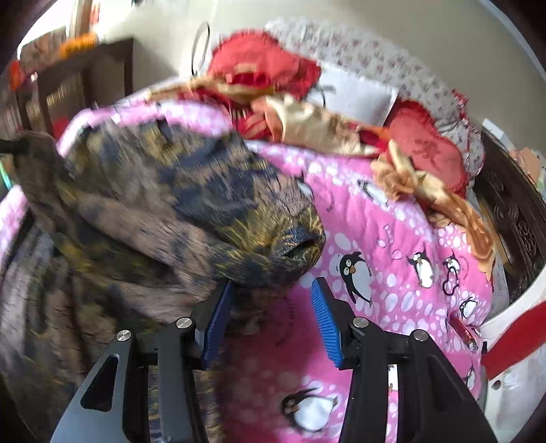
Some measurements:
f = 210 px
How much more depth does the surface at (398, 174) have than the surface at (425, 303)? About 0.086 metres
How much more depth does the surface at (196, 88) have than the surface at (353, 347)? About 0.215 metres
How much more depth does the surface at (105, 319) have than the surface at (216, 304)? About 0.043 metres
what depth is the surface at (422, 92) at About 0.509 metres
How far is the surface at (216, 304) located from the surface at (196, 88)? About 0.347 metres
